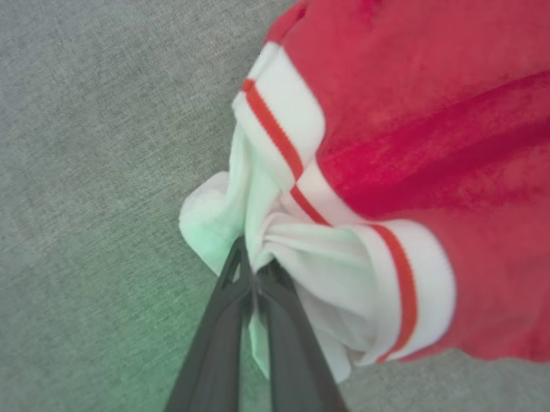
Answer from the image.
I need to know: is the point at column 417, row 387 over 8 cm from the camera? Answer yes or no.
Yes.
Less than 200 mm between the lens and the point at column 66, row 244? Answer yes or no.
Yes.
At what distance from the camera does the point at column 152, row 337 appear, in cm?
11.5 cm.
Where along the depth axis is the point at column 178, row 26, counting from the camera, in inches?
4.5 in.
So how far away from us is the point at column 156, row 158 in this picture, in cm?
11.5 cm.
